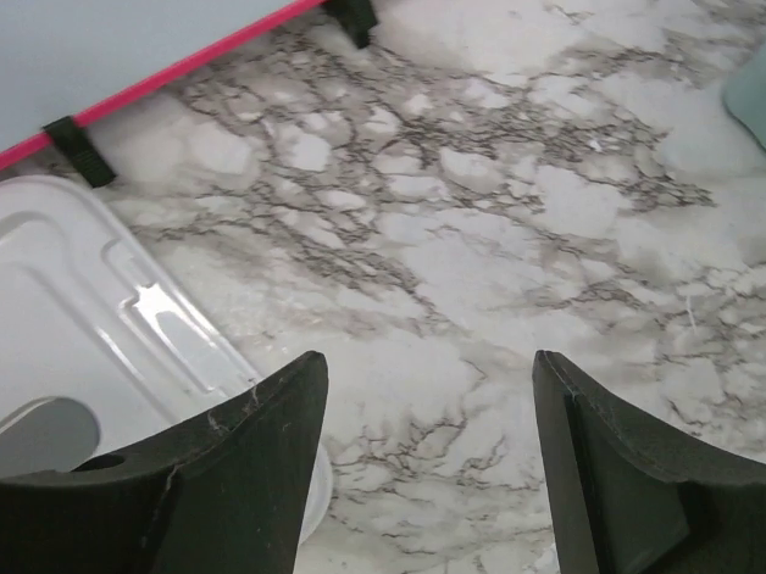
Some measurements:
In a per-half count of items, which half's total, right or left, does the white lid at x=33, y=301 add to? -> left
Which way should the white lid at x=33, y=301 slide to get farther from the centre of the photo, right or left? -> left
